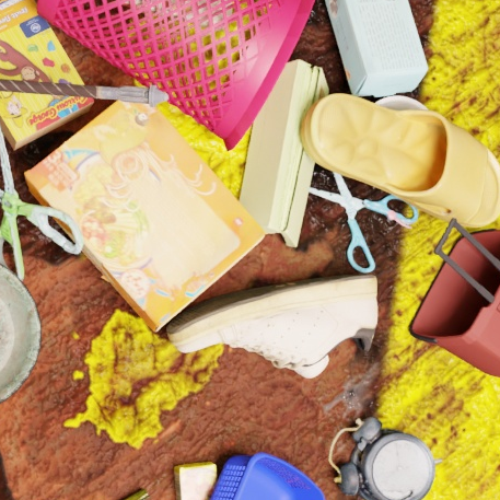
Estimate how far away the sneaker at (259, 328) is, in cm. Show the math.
Edges: (168, 340), (378, 310)
Actual size across the view ≈ 22.4 cm
Apparent size = √((378 − 168)² + (340 − 310)²) = 212 px
Focal length ≈ 1000 px
Distance from the camera = focal length × actual size ÷ apparent size = 1000 × 22.4 ÷ 212 = 105.7 cm
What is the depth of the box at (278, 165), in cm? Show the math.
Edges: (299, 60), (266, 233)
Actual size across the view ≈ 18.8 cm
Apparent size = √((299 − 266)² + (233 − 60)²) = 176 px
Distance from the camera = focal length × actual size ÷ apparent size = 1000 × 18.8 ÷ 176 = 106.8 cm
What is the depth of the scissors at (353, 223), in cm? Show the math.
Edges: (309, 189), (418, 216)
Actual size across the view ≈ 12.7 cm
Apparent size = √((418 − 309)² + (216 − 189)²) = 112 px
Distance from the camera = focal length × actual size ÷ apparent size = 1000 × 12.7 ÷ 112 = 113.4 cm
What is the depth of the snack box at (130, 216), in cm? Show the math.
Edges: (77, 131), (211, 286)
Actual size across the view ≈ 20.5 cm
Apparent size = √((211 − 77)² + (286 − 131)²) = 205 px
Distance from the camera = focal length × actual size ÷ apparent size = 1000 × 20.5 ÷ 205 = 100.0 cm
